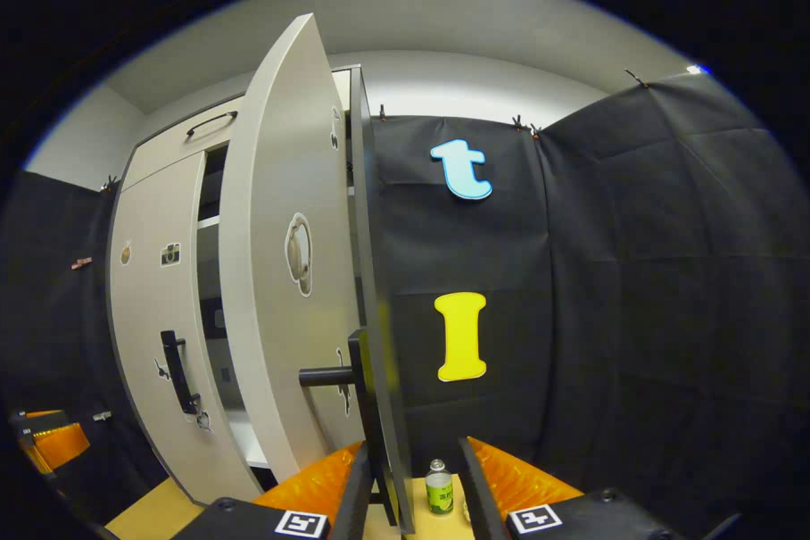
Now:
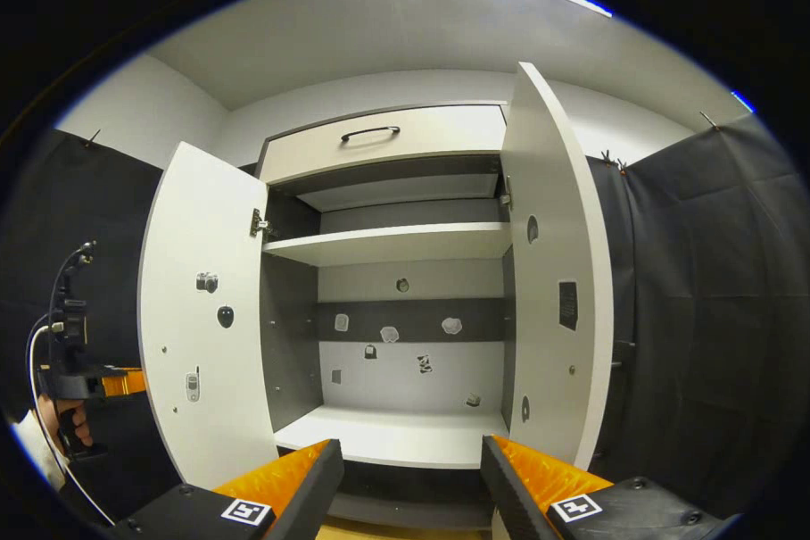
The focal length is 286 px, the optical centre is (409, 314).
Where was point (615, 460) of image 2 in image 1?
[550, 447]
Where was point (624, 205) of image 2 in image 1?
[535, 170]
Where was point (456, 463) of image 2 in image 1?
hidden
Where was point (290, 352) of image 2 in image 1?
hidden
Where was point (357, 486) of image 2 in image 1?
hidden
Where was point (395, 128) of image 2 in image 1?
[234, 113]
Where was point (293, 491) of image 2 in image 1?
on the gripper
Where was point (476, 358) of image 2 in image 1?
hidden
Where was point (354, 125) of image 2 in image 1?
[203, 117]
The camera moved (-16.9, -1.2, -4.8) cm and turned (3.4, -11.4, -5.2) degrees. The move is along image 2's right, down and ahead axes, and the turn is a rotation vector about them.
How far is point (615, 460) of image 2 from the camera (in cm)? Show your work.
Match in image 1: (550, 447)
Lens distortion: too large to triangulate
Depth ~ 71.1 cm
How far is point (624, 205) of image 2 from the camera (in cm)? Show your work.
Match in image 1: (535, 170)
Lens distortion: too large to triangulate
Depth ~ 76.9 cm
